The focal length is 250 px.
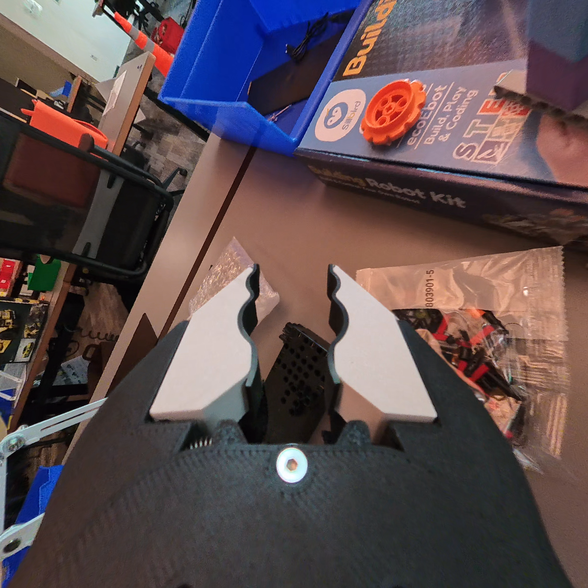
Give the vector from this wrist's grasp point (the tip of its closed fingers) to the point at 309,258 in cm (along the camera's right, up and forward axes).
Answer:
(1.6, 2.2, 11.2)

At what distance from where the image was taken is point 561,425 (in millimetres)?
132

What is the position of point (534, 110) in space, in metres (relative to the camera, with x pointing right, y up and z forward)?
(0.117, 0.090, 0.120)

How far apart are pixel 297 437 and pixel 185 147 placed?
2.956m

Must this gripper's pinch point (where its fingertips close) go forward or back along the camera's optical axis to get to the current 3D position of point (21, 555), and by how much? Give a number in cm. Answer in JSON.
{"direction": "forward", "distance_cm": 20.0}

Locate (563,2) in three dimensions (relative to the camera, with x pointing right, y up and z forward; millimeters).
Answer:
(89, 96, 81)

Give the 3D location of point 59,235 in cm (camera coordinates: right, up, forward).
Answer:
(-99.0, 24.6, 104.1)

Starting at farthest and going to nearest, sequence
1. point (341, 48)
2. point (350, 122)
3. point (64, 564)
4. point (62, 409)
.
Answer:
point (62, 409)
point (341, 48)
point (350, 122)
point (64, 564)

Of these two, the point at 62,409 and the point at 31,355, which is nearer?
the point at 31,355

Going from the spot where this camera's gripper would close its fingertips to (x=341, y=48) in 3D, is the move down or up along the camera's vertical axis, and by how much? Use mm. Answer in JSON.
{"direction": "up", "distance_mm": 207}

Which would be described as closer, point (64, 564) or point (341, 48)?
point (64, 564)

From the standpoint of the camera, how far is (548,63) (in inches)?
3.90

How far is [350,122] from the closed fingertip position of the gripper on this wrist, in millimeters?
132

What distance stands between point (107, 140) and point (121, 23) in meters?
1.683

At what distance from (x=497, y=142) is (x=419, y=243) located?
0.261 ft

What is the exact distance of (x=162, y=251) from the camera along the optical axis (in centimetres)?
50.5

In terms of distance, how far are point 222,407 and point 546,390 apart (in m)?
0.176

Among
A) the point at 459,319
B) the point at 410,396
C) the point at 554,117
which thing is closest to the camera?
the point at 410,396

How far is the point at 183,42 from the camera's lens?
14.37 inches

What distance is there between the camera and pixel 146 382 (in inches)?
2.75

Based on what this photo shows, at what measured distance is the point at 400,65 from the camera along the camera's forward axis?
17.3 cm

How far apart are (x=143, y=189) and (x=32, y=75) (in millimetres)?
6738

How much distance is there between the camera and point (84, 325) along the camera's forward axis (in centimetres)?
335.8

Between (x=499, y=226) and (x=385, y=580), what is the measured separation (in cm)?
18.7

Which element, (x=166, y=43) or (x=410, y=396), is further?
(x=166, y=43)

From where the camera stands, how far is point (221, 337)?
8.5 cm

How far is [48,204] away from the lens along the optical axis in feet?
3.185
